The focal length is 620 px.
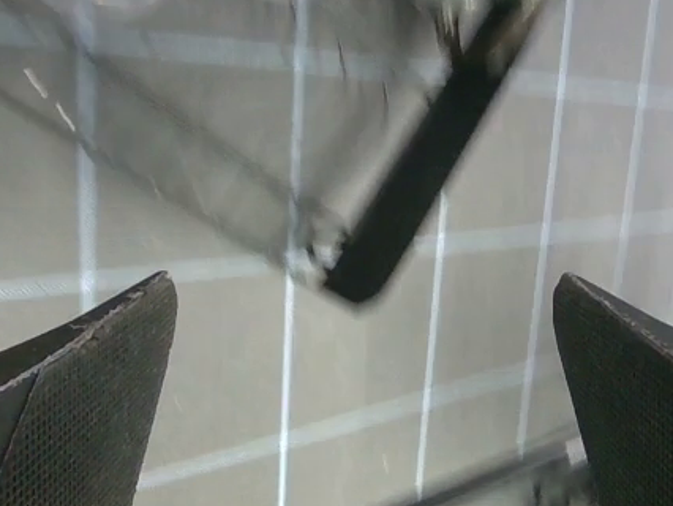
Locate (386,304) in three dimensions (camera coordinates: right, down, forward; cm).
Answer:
(3.2, 3.2, 39.0)

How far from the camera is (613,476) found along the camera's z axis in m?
0.11

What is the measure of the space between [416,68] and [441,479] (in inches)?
11.47

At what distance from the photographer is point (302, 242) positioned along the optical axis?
348 mm

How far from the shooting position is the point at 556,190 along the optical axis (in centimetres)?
45.5

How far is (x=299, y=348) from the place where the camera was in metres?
0.36

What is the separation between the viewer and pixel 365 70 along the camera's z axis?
0.34 m

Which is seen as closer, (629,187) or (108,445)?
(108,445)

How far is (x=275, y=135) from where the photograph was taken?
0.32 metres

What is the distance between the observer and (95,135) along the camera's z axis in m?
0.28

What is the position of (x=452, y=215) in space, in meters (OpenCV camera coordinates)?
(0.077, -0.025, 0.404)

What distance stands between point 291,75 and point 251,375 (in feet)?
0.54

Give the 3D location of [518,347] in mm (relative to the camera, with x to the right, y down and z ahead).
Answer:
(139, 71, 470)

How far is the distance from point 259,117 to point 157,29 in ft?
0.21

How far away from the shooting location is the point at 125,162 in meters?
0.29

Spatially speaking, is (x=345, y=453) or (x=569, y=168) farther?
(x=569, y=168)

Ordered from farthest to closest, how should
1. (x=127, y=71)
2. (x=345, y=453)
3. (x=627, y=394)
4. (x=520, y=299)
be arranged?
1. (x=520, y=299)
2. (x=345, y=453)
3. (x=127, y=71)
4. (x=627, y=394)

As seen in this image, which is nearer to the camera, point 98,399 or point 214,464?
point 98,399

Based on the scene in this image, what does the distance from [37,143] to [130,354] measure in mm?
181

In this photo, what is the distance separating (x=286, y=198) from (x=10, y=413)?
0.842 feet

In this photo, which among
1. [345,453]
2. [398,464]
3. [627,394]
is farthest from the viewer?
[398,464]

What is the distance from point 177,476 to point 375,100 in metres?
0.23

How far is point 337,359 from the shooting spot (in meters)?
0.38
